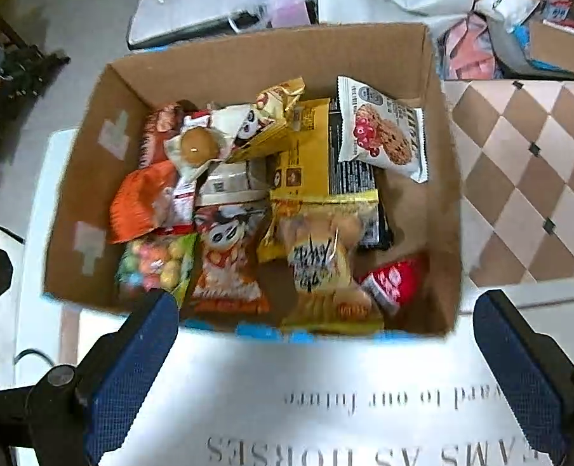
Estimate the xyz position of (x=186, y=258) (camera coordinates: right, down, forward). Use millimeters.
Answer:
(-95, 25, 365)

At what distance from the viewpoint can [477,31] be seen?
0.769 m

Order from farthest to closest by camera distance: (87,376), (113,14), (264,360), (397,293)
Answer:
1. (113,14)
2. (264,360)
3. (397,293)
4. (87,376)

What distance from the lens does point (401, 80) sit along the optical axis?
34.8cm

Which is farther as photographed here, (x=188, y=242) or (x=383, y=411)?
(x=188, y=242)

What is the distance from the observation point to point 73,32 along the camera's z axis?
1.715 m

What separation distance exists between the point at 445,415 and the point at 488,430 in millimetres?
45

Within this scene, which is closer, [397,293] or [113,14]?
[397,293]

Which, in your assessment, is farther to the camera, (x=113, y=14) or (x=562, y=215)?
(x=113, y=14)

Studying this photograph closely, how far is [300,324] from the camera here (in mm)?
324

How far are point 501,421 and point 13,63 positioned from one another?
2.072 m

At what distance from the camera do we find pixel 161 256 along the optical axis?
1.189ft

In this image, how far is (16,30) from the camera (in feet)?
6.417

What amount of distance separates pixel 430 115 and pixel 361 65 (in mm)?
80

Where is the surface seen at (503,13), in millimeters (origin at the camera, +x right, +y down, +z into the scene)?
(463, -467, 653)

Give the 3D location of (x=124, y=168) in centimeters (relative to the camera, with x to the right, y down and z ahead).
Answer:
(-18.4, -6.8, 41.2)

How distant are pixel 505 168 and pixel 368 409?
0.861 ft

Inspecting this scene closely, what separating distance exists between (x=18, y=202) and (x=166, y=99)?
4.888 feet

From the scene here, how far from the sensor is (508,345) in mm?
86

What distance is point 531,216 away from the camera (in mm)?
322

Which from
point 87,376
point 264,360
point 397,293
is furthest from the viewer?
point 264,360

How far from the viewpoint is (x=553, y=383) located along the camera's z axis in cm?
6.6

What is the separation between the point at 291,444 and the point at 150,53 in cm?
39.4
